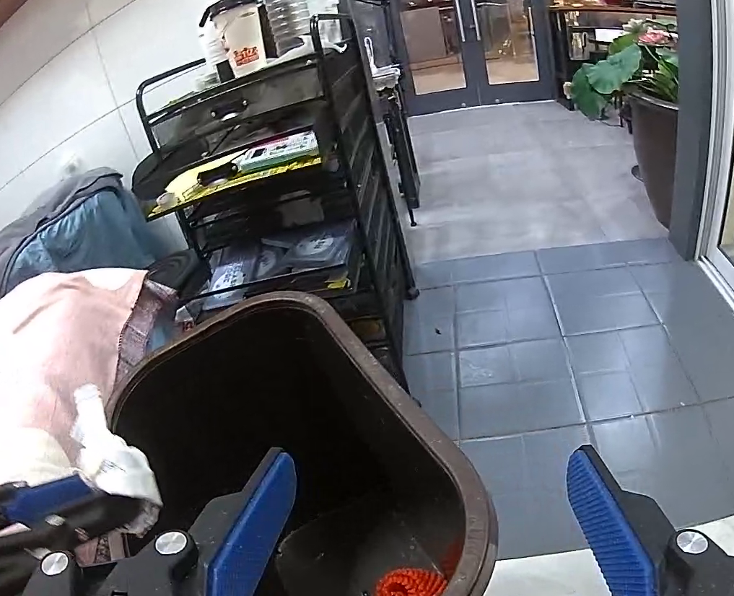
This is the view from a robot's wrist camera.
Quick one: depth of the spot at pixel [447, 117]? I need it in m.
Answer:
3.724 meters
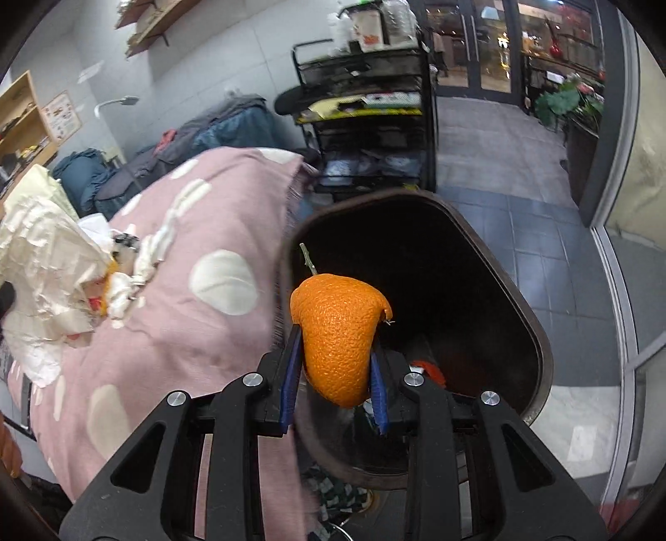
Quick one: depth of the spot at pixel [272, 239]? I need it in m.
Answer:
0.296 meters
